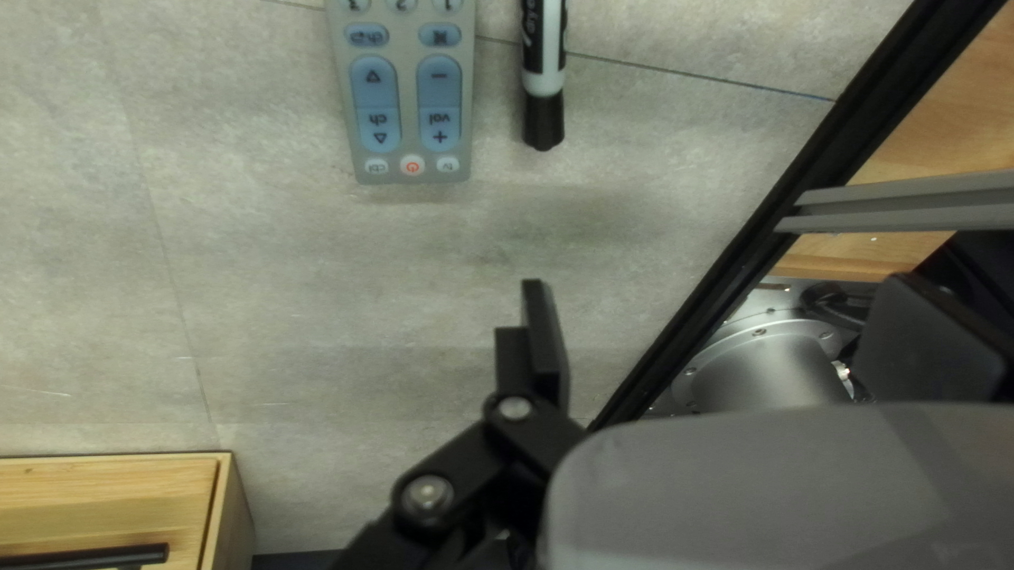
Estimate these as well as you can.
Does the black cap at (x=544, y=107) come in narrower than 3.2 cm?
yes
How far should the black cap at (x=544, y=107) move left/right, up/down and forward/back, in the camera's frame, to reach where the remote at (x=403, y=40) is?
left: 4.9 cm, up: 1.1 cm and back: 3.5 cm
